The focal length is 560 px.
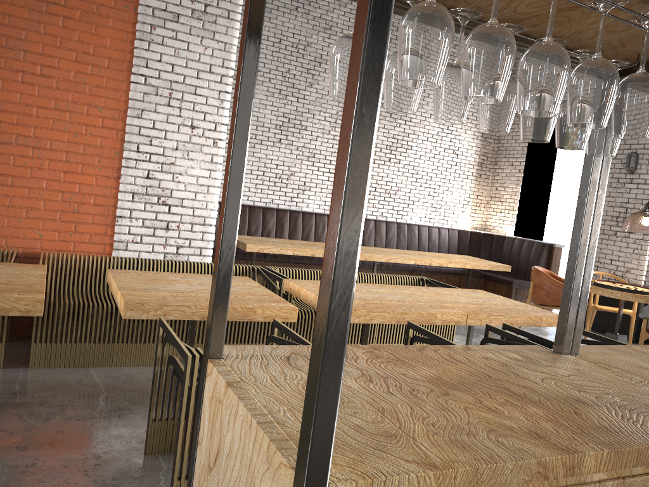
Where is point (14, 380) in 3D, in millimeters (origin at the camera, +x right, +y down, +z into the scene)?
(-2005, 961, 3631)

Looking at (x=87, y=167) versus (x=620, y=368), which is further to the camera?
(x=87, y=167)

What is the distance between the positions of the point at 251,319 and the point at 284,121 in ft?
20.0

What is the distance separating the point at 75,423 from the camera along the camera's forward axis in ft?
10.3

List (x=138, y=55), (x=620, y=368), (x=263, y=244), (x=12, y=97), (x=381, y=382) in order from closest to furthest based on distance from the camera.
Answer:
1. (x=381, y=382)
2. (x=620, y=368)
3. (x=12, y=97)
4. (x=138, y=55)
5. (x=263, y=244)

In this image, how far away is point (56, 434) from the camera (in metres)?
3.00

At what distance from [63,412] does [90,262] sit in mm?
1474

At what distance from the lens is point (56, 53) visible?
170 inches

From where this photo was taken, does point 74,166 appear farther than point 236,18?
No

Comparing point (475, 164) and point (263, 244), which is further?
point (475, 164)

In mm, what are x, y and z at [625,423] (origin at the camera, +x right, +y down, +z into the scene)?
(675, 428, 1259)

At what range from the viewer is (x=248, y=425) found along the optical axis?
3.40 ft

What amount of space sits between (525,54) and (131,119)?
4.02 metres

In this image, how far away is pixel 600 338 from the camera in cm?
397

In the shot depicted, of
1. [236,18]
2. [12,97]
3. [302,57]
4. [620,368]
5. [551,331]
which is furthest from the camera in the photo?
[302,57]

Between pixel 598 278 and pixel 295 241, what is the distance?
447 centimetres

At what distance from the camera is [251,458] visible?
1.01m

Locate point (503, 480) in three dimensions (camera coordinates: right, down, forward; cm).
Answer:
(31, 43, 98)

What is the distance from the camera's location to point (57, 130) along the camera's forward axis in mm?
4387

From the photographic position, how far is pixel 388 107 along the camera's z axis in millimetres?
1322

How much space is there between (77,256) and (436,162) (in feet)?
23.7

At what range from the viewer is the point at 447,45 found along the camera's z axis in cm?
99

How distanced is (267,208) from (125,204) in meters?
3.92
